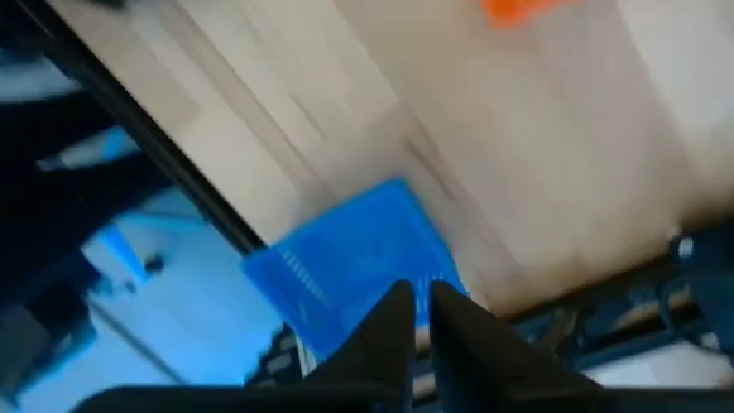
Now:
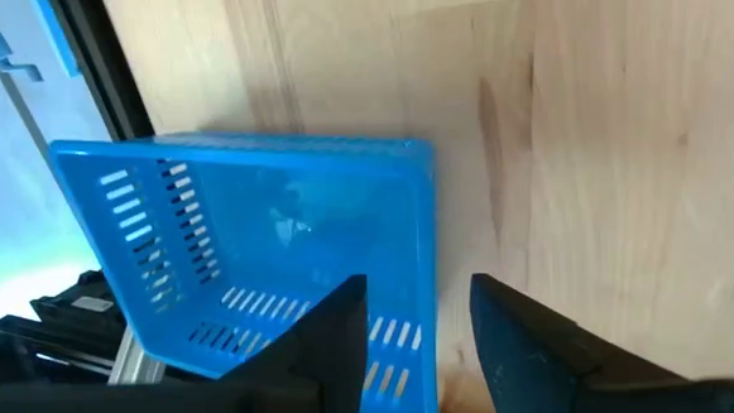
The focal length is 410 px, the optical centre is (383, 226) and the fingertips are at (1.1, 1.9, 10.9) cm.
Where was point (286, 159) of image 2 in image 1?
[338, 216]
